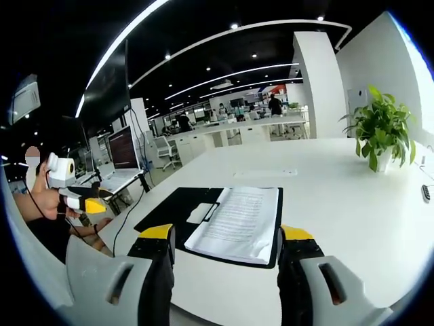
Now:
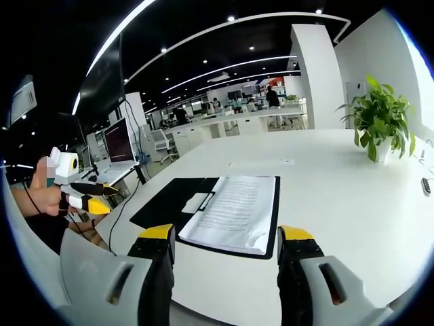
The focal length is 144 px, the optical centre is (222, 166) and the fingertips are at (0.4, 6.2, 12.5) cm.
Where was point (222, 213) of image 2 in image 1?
[226, 224]
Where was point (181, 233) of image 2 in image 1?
[186, 243]
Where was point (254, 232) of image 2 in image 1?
[258, 243]
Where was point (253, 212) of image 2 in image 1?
[257, 223]
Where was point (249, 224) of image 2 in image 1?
[254, 235]
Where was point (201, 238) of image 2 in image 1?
[206, 248]
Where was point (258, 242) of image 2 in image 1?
[262, 253]
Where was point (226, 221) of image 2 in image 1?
[231, 232]
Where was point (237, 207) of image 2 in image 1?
[242, 218]
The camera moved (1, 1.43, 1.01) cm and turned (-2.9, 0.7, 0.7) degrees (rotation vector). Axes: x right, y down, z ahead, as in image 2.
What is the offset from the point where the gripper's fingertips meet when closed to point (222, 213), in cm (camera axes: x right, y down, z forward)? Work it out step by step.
Same point in image 1: (226, 224)
Lens distortion: small
Corrected for the turn = (226, 224) rotated by (2.9, -0.7, -0.7) degrees = (225, 216)
Parallax in x = 225 - 222 = 3 px, too small to triangulate
Depth by eye ~ 37.0 cm
Right of the camera ~ -0.2 cm
Down from the camera ~ 12.7 cm
From the fingertips = (right, down, depth) - fingertips = (-0.2, 12.7, 37.0) - (0.4, 6.2, 12.5) = (-0.6, 6.5, 24.5) cm
Is that point where the fingertips would close? no
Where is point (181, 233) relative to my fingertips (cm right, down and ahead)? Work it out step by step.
Same point in image 1: (186, 243)
Lens distortion: too large to triangulate
Depth by eye ~ 32.7 cm
Right of the camera ~ -10.6 cm
Down from the camera ~ 17.3 cm
From the fingertips = (right, down, depth) - fingertips = (-10.6, 17.3, 32.7) - (0.4, 6.2, 12.5) = (-11.0, 11.1, 20.2) cm
Is that point where the fingertips would close? no
